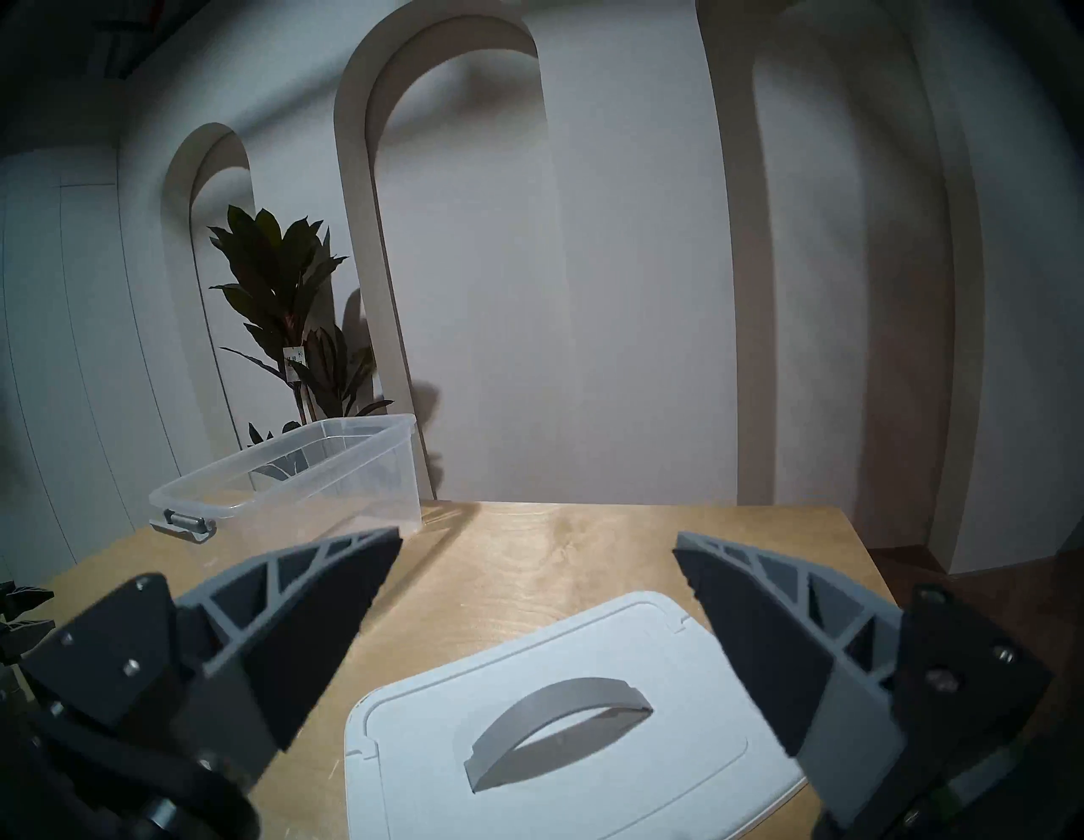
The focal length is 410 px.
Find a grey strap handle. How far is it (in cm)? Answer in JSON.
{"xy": [562, 698], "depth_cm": 23.5}
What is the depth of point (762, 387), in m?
1.394
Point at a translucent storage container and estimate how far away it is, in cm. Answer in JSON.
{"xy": [333, 476], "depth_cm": 41.9}
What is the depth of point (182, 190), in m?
1.839
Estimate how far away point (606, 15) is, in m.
1.034
